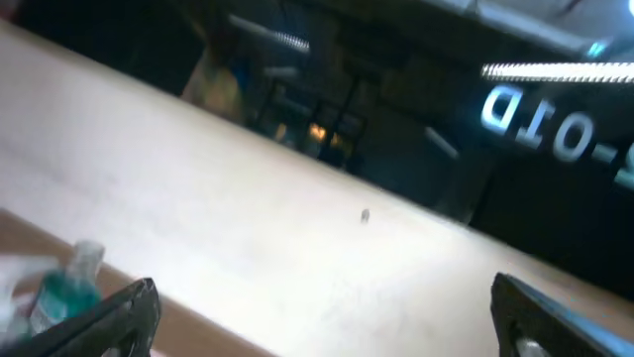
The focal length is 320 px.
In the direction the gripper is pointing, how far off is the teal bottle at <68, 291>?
about 181 millimeters
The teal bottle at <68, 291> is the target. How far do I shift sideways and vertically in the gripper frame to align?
259 millimeters to the left and 176 millimeters down
